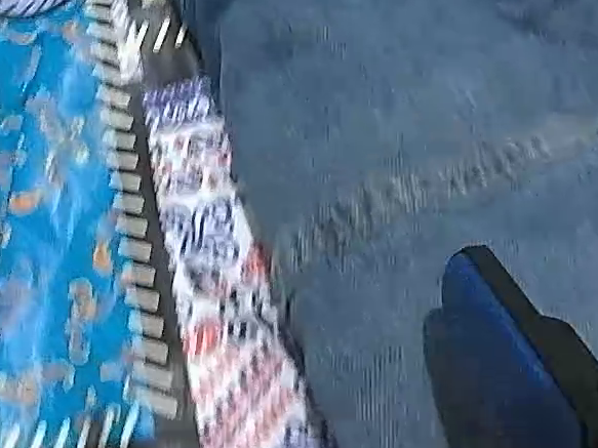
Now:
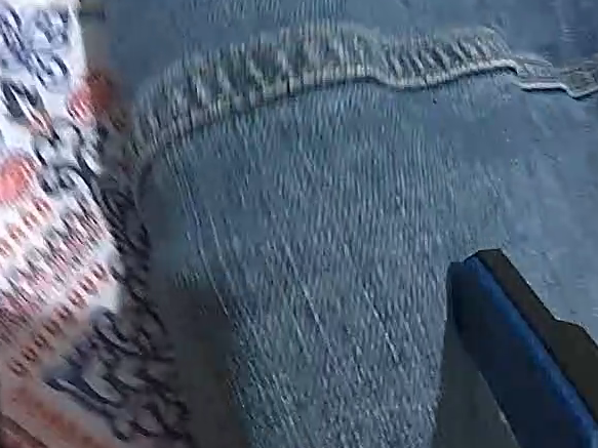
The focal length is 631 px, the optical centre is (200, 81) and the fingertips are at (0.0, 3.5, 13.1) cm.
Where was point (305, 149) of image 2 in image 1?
[384, 273]
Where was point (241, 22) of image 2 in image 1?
[326, 185]
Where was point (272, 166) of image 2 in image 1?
[363, 292]
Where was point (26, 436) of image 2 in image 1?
out of view
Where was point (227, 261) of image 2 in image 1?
[342, 369]
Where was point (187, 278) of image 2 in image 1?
[321, 386]
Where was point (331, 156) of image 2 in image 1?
[405, 274]
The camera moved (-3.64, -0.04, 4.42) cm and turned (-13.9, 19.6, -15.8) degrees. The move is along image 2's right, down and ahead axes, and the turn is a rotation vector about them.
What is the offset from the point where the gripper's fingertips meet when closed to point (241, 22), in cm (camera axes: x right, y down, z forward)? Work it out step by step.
In image 1: (326, 185)
Lens distortion: small
Corrected for the turn = (326, 185) rotated by (13.9, -19.6, 15.8) degrees = (98, 31)
Disparity in x = 98 - 241 = -143 px
Pixels from centre = 98 - 200 = -102 px
Depth = (focal length * move right - pixels from centre * move ahead) / disparity = (631 * (-3.64) - (-102) * 4.42) / (-143) = (-2296.84 - (-450.84)) / (-143) = -1846 / (-143) = 12.9 cm
Right of the camera = (x - centre x) * depth / focal length = (241 - 200) * 12.9 / 631 = 0.8 cm
Down from the camera = (y - centre y) * depth / focal length = (22 - 81) * 12.9 / 631 = -1.2 cm
Offset = (right, down, depth) - fingertips = (0.8, -1.2, 12.9) - (0.0, 3.5, 13.1) = (0.8, -4.7, -0.2) cm
Between the fingers? no
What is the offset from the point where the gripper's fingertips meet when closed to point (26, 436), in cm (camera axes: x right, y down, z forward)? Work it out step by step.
In image 1: out of view, so can't triangulate
Depth ~ 13.8 cm
Right of the camera ~ -4.4 cm
Down from the camera ~ 9.0 cm
Offset = (right, down, depth) - fingertips = (-4.4, 9.0, 13.8) - (0.0, 3.5, 13.1) = (-4.4, 5.5, 0.7) cm
Between the fingers? no
